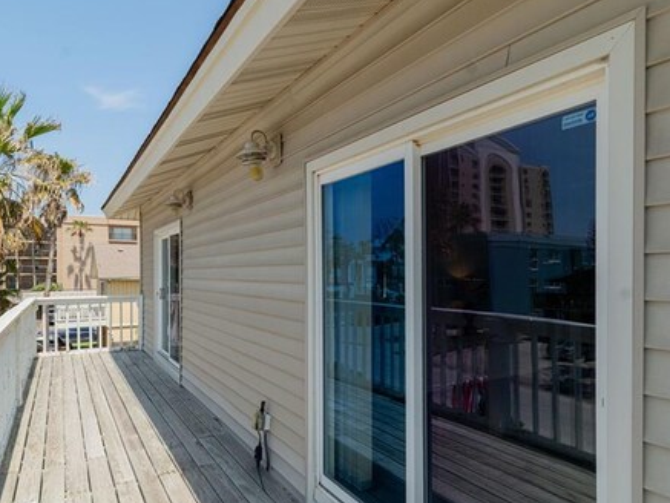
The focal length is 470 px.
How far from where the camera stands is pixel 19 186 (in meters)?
8.60

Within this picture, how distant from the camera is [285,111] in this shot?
10.3 feet

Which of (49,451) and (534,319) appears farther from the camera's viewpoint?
(49,451)

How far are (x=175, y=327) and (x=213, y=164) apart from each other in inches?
109

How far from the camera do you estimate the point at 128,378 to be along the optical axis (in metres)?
6.22

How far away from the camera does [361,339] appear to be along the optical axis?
253 cm

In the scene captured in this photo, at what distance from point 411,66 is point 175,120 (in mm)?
1938

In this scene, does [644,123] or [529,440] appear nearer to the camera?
[644,123]

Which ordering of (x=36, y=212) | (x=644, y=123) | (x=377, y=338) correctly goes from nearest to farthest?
1. (x=644, y=123)
2. (x=377, y=338)
3. (x=36, y=212)

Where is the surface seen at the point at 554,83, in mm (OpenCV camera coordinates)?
(679, -521, 1458)

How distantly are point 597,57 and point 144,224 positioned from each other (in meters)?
8.61

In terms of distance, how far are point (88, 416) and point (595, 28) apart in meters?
5.10

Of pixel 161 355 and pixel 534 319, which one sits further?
pixel 161 355

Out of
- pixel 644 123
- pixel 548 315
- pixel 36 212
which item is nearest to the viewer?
pixel 644 123

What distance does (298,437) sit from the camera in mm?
3047

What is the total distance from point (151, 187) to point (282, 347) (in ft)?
13.0

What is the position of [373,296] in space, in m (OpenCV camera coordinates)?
(0.20, 0.23, 2.43)

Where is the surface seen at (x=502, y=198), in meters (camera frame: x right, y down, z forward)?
(0.60, -0.19, 1.70)

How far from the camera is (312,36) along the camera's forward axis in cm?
222

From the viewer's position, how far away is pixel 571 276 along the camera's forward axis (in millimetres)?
1477

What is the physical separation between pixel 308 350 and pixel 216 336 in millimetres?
2064

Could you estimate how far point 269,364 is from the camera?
350 cm

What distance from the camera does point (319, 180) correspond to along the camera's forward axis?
2.85 metres
